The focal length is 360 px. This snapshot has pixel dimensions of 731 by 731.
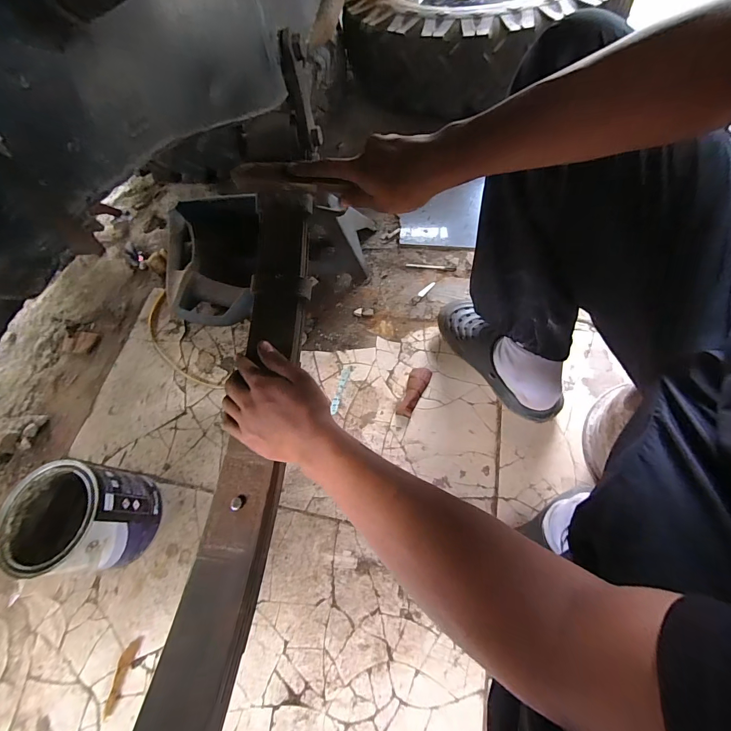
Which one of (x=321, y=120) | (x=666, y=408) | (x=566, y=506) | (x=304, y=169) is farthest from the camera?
(x=321, y=120)

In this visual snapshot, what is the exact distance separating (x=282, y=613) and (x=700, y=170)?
0.754 metres

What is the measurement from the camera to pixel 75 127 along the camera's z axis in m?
0.172

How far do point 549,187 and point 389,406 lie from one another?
1.368 feet

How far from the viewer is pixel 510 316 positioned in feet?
1.737

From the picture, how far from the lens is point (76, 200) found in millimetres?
173

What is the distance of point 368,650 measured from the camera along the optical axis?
0.523m

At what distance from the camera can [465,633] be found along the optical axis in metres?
0.215

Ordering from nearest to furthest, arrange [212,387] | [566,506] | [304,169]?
[304,169] < [566,506] < [212,387]

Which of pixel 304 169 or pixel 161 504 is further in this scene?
pixel 161 504

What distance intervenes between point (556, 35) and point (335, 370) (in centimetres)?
56.4

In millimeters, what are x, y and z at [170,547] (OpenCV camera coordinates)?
(-318, 293, 605)

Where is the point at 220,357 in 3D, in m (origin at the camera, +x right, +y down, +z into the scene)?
(-0.303, -0.019, 0.755)

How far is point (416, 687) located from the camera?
496 millimetres

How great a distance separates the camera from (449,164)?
0.346 metres

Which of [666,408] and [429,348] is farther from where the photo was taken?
[429,348]

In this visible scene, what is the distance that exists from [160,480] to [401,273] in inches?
24.31

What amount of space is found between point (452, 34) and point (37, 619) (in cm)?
134.5

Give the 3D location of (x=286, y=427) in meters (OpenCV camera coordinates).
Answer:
(-0.082, 0.063, 0.380)

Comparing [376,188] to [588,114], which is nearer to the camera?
[588,114]

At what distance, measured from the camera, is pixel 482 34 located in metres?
0.773

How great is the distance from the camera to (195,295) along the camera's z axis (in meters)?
0.740

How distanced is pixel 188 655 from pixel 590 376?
655 millimetres
